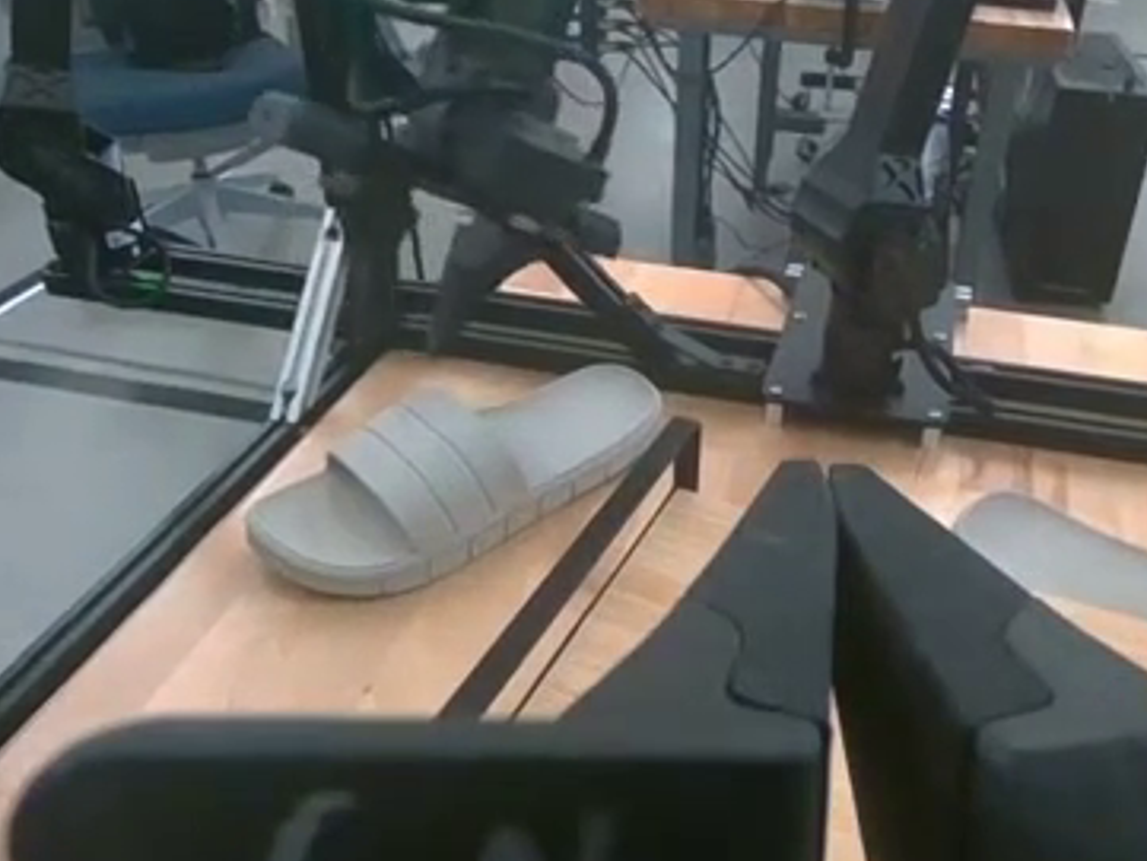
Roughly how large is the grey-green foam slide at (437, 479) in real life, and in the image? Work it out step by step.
True size ~ 24.7 cm
Opposite edges: (280, 574), (621, 369)
Size in pixels = sqrt((621 - 280)**2 + (574 - 369)**2) = 398 px
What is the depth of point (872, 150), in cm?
63.6
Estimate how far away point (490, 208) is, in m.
0.49
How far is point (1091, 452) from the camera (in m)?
0.69
